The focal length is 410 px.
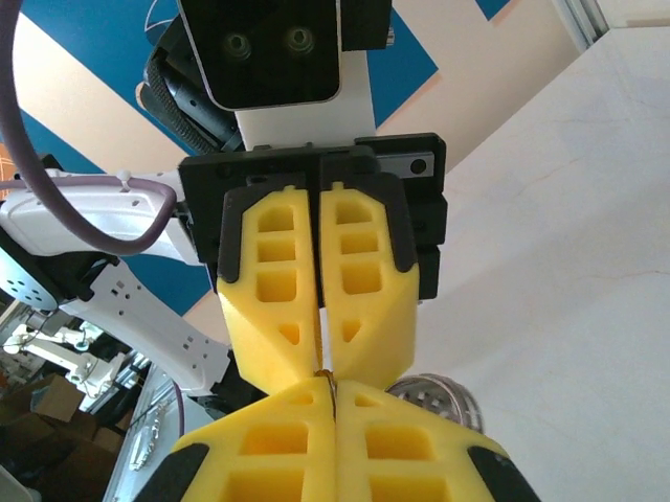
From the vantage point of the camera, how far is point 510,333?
0.432 metres

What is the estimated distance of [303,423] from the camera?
0.071m

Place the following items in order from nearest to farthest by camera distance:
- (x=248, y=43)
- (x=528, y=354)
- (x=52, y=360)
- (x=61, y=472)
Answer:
(x=248, y=43), (x=528, y=354), (x=52, y=360), (x=61, y=472)

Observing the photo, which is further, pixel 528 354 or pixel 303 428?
pixel 528 354

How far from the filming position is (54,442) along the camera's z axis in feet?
8.216

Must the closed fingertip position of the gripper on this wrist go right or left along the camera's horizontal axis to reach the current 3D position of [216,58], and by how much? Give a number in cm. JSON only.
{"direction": "left", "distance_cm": 3.5}

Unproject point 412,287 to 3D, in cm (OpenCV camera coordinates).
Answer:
(2.1, 0.9, 10.8)

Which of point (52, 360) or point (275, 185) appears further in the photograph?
point (52, 360)

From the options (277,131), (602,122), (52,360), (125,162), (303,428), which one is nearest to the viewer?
(303,428)

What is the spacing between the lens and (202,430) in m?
0.067

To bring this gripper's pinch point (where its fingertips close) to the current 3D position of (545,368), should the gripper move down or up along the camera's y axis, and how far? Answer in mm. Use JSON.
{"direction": "down", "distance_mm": 76}

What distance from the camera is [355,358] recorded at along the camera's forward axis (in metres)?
0.095

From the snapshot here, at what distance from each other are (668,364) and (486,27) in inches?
23.59

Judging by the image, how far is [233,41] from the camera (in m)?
0.117

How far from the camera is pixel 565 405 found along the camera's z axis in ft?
1.139

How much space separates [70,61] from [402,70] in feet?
1.740

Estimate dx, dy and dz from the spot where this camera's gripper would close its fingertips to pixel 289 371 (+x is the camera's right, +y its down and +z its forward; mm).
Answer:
(-11, -6, 1)

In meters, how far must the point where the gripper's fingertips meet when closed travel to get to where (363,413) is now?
0.022

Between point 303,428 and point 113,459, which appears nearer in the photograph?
point 303,428

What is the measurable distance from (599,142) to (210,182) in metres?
0.540

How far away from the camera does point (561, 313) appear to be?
0.404 meters

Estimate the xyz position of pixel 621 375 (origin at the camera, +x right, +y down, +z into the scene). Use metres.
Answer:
(0.234, 0.102, 0.331)

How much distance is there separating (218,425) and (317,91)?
0.101 m

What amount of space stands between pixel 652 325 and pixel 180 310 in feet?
2.572

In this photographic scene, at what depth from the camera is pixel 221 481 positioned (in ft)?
0.182

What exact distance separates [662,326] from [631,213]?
0.448 ft

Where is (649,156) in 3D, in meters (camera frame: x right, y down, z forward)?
(0.348, -0.104, 0.447)
